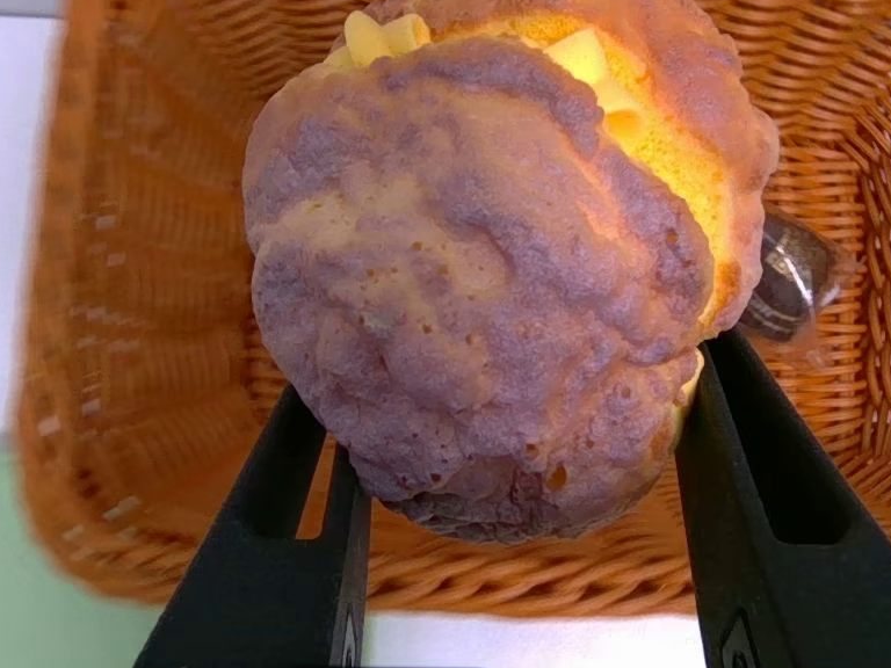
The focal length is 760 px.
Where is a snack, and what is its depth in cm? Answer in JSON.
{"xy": [508, 167], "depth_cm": 8.3}
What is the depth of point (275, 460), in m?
0.100
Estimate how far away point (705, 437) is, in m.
0.102
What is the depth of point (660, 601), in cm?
18.3
